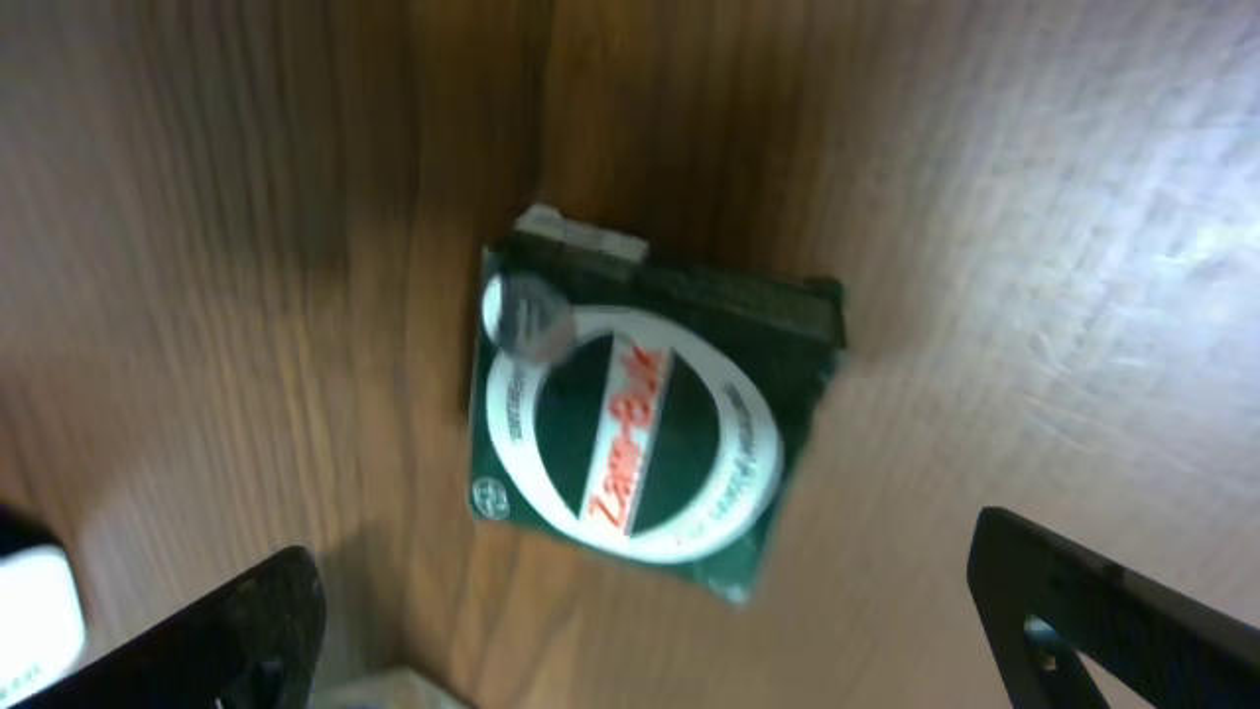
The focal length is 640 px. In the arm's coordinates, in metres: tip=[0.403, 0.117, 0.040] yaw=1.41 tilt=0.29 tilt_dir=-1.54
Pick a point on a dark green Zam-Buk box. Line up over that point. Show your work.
Dark green Zam-Buk box: pixel (654, 371)
Spot straight below the gripper: (666, 473)
Offset right in the image ≈ -0.004 m
Offset up in the image ≈ 0.022 m
Image right, in the arm's axes = (cos(yaw), sin(yaw)) = (cos(1.41), sin(1.41)) = (0.160, 0.987)
Image up, in the arm's axes = (-sin(yaw), cos(yaw)) = (-0.987, 0.160)
Move = offset right × image right + offset up × image up = -0.004 × (0.160, 0.987) + 0.022 × (-0.987, 0.160) = (-0.022, 0.000) m
Goal = tip + move = (0.403, 0.117) + (-0.022, 0.000) = (0.381, 0.117) m
Distance to move = √((-0.022)² + 0.000²) = 0.022 m
Lined up to begin with (within 0.02 m)? 0.022 ≥ 0.02, so no
